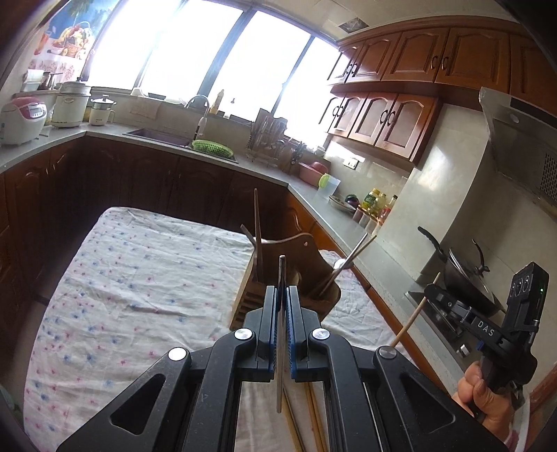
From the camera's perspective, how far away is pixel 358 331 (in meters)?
0.434

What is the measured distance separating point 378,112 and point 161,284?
5.484 feet

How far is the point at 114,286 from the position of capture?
11.78 inches

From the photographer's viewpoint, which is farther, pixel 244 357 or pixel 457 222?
pixel 457 222

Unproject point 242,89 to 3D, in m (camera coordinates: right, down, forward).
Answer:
(-0.303, -1.139, 1.463)

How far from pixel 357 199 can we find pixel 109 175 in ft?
5.675

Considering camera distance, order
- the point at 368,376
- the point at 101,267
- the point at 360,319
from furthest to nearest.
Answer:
the point at 360,319, the point at 101,267, the point at 368,376

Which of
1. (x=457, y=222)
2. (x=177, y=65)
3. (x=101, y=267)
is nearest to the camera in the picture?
(x=101, y=267)

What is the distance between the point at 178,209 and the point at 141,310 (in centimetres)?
98.1

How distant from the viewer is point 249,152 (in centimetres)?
152.4

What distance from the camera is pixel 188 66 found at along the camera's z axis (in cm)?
129.9

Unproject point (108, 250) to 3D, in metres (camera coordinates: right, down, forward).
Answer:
(-0.366, 0.040, 0.361)

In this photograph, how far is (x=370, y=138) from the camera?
134.7cm

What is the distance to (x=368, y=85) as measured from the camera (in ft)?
4.274

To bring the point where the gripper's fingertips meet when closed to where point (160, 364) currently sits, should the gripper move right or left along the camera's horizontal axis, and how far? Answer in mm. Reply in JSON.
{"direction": "left", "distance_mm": 41}

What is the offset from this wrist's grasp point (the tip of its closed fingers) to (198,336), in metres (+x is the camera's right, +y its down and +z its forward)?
(-0.132, 0.133, 0.179)

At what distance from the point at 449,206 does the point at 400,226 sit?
327 mm

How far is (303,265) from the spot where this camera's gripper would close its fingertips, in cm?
24.9

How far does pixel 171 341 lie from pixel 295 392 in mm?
203

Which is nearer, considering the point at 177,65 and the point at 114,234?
the point at 114,234

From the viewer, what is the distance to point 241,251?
1.939ft

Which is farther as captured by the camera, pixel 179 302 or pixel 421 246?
pixel 421 246

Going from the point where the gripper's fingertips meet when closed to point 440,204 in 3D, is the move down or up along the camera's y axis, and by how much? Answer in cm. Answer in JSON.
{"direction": "up", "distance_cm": 16.4}

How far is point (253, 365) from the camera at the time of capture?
66 mm

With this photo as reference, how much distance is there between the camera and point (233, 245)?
0.599 meters

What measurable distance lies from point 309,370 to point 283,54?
1.990 m

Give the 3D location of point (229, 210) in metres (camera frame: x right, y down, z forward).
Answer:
(-0.285, -0.123, 1.220)
